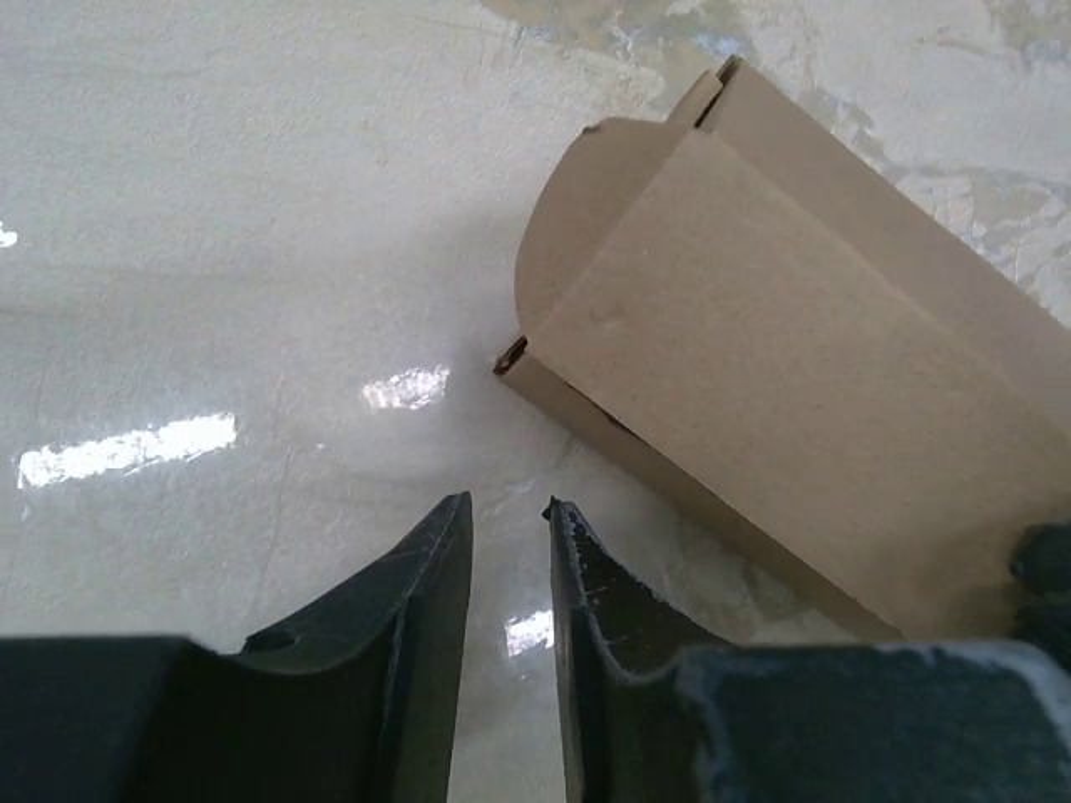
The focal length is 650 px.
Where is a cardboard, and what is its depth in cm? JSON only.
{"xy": [753, 325], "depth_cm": 11.6}
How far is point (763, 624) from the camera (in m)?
0.208
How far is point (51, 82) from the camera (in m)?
0.180
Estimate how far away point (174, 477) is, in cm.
17.2
